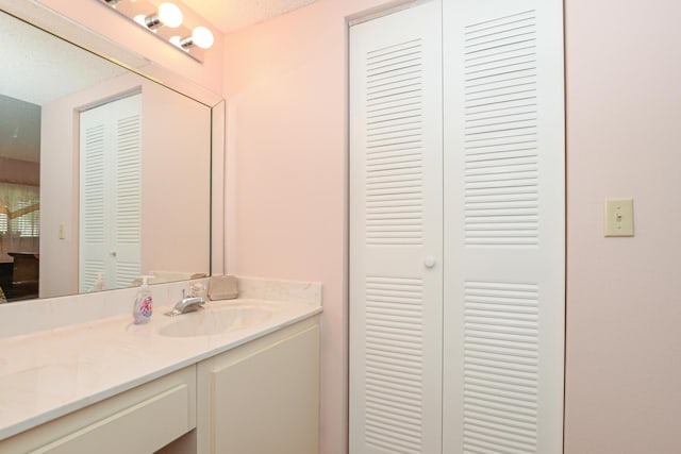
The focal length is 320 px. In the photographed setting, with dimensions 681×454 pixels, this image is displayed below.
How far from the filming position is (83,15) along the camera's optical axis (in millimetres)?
1083

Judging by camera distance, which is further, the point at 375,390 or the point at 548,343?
the point at 375,390

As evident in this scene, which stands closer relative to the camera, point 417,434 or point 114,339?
point 114,339

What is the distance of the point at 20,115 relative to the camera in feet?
3.07

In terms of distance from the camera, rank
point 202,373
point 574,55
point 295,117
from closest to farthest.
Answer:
1. point 202,373
2. point 574,55
3. point 295,117

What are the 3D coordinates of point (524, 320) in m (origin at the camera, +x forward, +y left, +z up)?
(1.08, -0.62, -0.32)

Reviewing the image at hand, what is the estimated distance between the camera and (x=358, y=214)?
1.35m

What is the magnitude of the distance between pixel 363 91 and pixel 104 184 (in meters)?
1.06

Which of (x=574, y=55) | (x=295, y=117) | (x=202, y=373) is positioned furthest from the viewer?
(x=295, y=117)

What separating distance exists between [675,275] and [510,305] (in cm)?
43

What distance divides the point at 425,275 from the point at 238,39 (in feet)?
4.80

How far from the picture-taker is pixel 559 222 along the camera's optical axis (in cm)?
104

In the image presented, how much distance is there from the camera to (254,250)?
154 cm

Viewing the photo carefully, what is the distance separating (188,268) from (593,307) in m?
1.57

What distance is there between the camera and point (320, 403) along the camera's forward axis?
4.49 ft

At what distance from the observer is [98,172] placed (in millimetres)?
1147

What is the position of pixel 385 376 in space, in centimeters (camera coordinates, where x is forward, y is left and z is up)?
(128, -18, -60)

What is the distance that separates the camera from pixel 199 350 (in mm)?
844

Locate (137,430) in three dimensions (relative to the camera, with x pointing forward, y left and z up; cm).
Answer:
(69, 44, -44)

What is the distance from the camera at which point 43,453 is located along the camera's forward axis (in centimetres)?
55

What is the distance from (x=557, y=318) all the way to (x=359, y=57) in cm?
123

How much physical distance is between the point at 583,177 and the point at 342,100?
910 mm

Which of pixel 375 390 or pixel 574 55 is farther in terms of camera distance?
pixel 375 390
